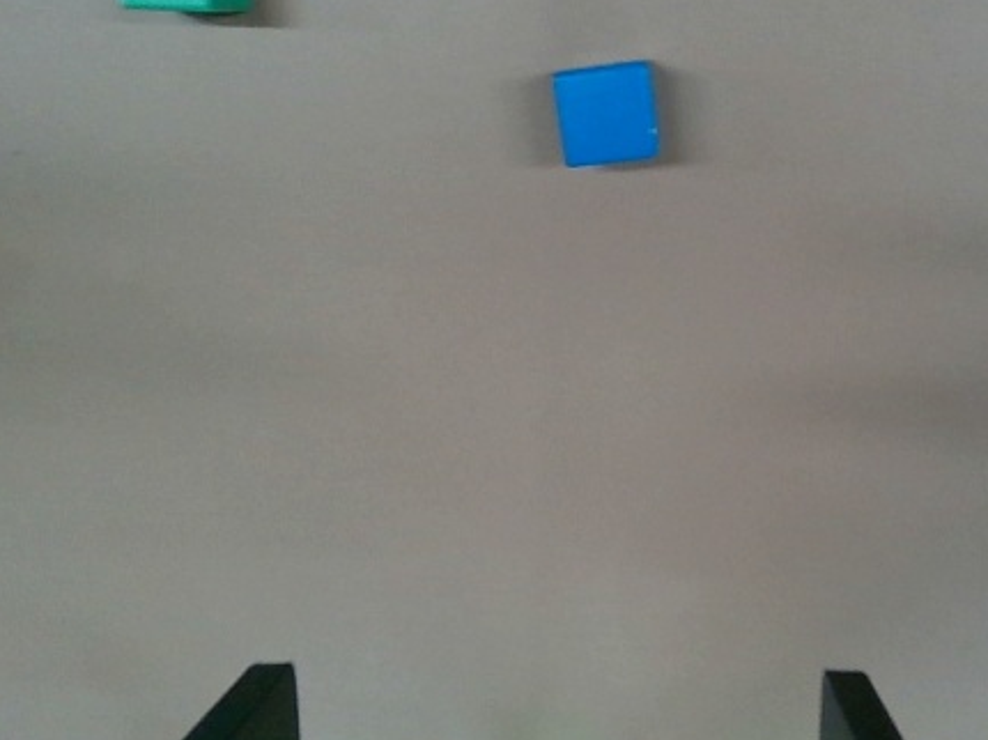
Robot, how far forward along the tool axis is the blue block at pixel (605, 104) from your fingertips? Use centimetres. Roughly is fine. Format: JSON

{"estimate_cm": 32}

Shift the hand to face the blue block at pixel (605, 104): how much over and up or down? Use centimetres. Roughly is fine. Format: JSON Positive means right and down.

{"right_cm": 0, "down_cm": -16}

